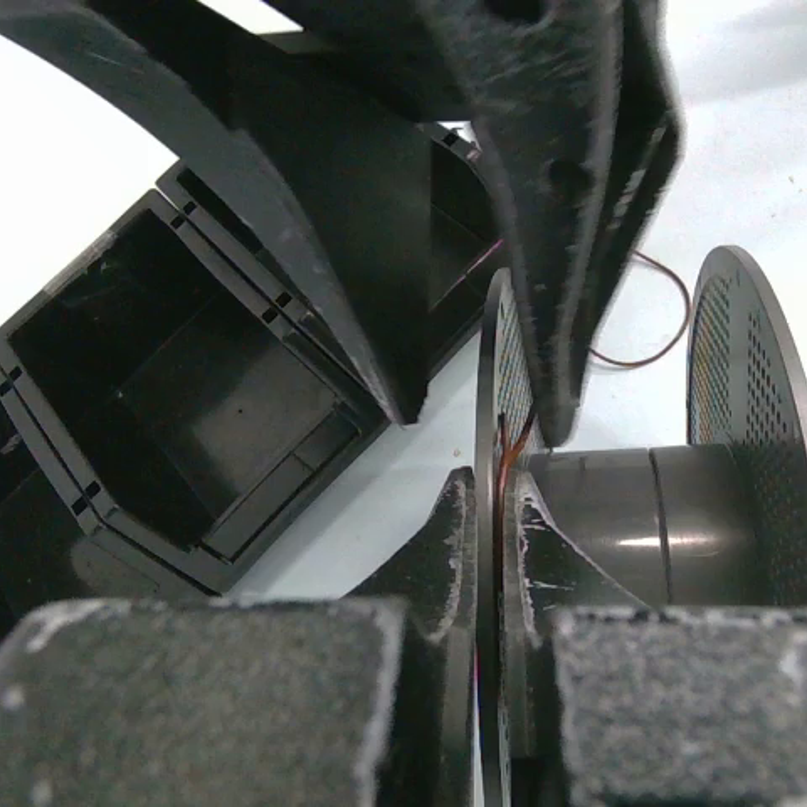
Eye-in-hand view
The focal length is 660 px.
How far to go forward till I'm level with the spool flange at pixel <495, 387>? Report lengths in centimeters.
1.1 centimeters

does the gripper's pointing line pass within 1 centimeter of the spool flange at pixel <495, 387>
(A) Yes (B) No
(B) No

